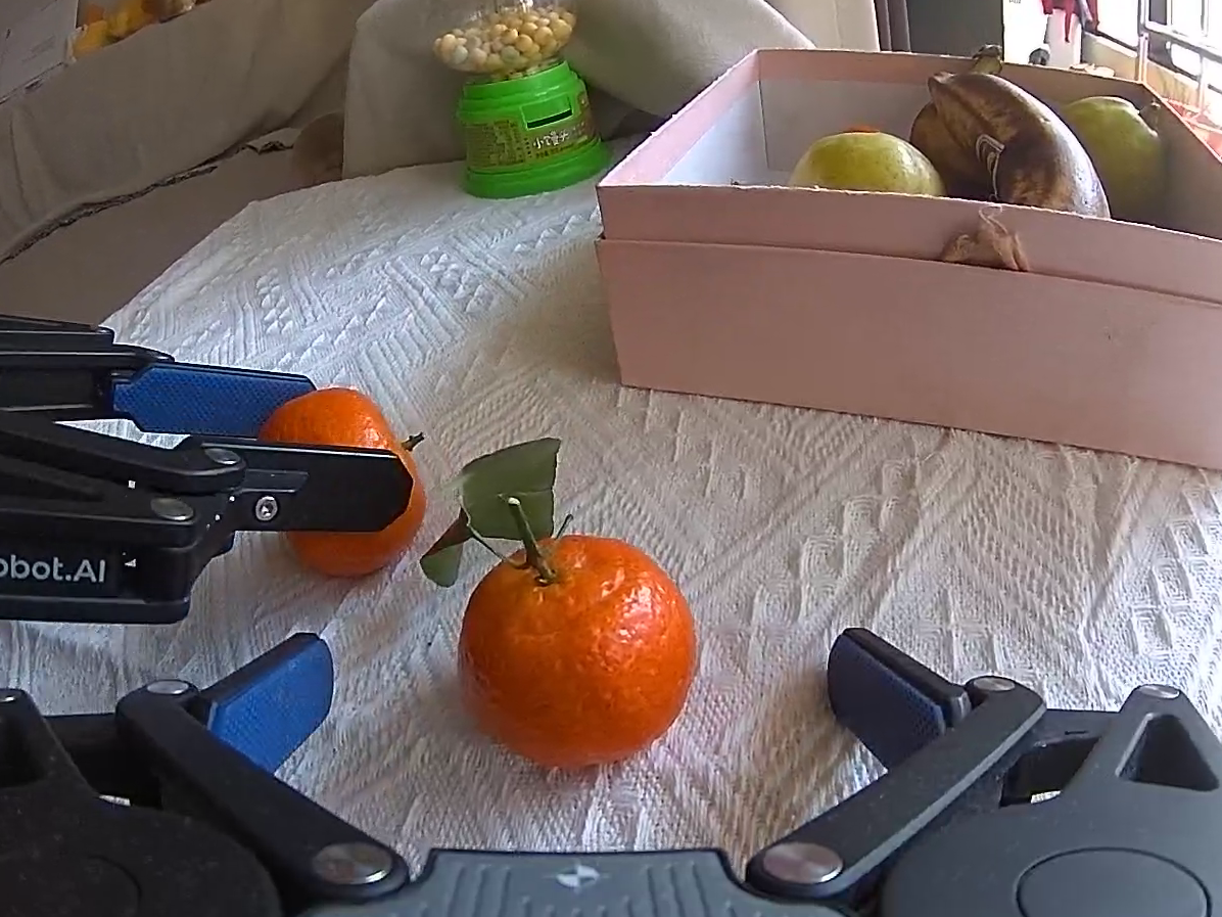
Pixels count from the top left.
The tangerine at (577,635): how wide? Answer in cm. Tell me briefly.
The estimated width of the tangerine at (577,635) is 4.3 cm.

For this image, determine the depth of the banana at (1031,154). Answer in cm. Tell me briefly.
The banana at (1031,154) sits 18.8 cm from the camera.

How far apart are the tangerine at (577,635) and the banana at (1031,154) in real space, point to point? Answer in cm. Use a full sentence.
The actual distance between the tangerine at (577,635) and the banana at (1031,154) is close to 19.4 cm.

